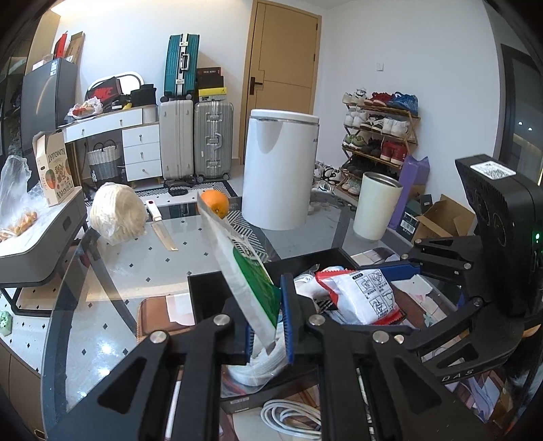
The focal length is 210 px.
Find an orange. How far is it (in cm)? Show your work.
Location: (216, 199)
Edge pixels: (206, 190), (228, 212)
Apparent size = sqrt((228 - 206)^2 + (212 - 190)^2) = 31 px
True size: about 6.2 cm
Distance = focal length * true size / apparent size = 210 * 6.2 / 31 = 42.0 cm
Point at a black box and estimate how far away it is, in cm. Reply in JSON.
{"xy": [210, 291], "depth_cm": 18.2}
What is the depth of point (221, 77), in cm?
150.3
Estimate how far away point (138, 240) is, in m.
0.327
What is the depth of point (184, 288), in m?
0.255
